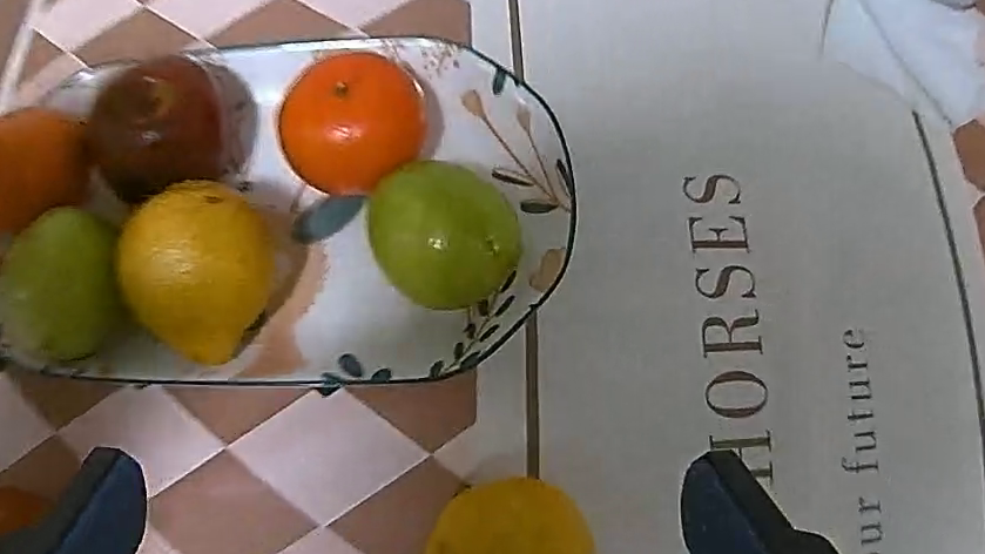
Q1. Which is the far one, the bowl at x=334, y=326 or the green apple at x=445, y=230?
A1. The bowl

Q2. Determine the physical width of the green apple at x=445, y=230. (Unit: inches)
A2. 2.0 in

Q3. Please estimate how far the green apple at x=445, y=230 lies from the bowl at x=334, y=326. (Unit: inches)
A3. 2.7 in

